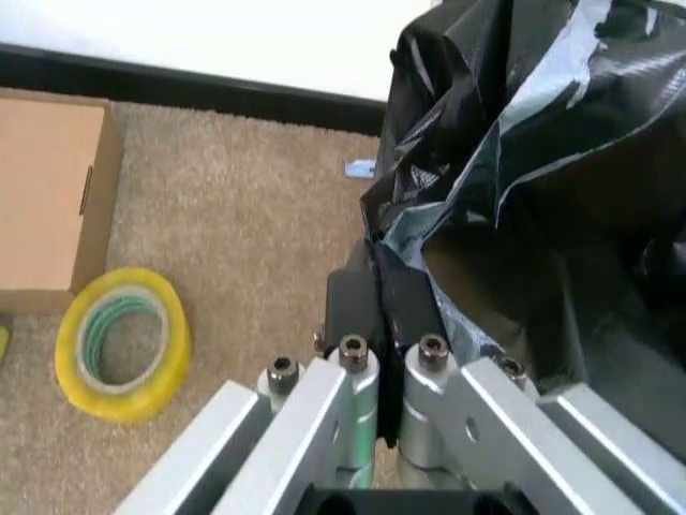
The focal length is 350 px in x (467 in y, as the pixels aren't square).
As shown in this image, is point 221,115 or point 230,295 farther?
point 221,115

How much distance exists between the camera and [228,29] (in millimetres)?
436

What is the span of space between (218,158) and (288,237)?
0.452 feet

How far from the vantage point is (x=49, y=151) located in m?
0.387

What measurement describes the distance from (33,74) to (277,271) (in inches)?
15.21

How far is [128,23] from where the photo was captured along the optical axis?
0.422 meters

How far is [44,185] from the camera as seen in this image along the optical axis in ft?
1.224

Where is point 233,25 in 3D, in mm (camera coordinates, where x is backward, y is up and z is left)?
(-432, 224, 138)

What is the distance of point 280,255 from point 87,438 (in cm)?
25.6

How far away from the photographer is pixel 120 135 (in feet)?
1.516

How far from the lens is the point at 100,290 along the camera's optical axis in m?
0.364

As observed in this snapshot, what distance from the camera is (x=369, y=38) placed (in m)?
0.456

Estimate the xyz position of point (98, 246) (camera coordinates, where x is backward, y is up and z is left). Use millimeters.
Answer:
(-398, 14, 285)

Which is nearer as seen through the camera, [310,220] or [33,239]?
[33,239]

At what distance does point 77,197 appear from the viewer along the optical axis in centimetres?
37.6

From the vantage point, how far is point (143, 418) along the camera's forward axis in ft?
1.184

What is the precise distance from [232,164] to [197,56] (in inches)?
4.49

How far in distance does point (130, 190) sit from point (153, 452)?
252mm

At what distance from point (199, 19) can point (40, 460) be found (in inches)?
15.81

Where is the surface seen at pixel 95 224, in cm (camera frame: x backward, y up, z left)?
(-39.7, 3.3, 28.7)

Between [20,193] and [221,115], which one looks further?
[221,115]
